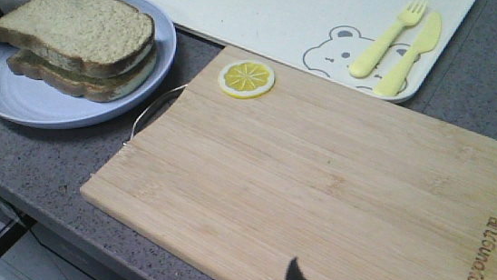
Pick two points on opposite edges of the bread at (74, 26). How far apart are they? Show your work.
Physical span ≈ 14.5 cm
Endpoints: (21, 6), (145, 55)
Span in pixels = √((145 − 21)² + (55 − 6)²) = 133 px
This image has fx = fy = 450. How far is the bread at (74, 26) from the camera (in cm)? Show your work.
Distance from the camera = focal length × physical span / span in pixels = 450 × 14.5 / 133 = 49.1 cm
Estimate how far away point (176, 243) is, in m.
0.356
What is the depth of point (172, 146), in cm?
41.7
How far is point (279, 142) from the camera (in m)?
0.411
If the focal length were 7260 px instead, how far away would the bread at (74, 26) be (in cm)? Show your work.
Distance from the camera = focal length × physical span / span in pixels = 7260 × 14.5 / 133 = 791.5 cm
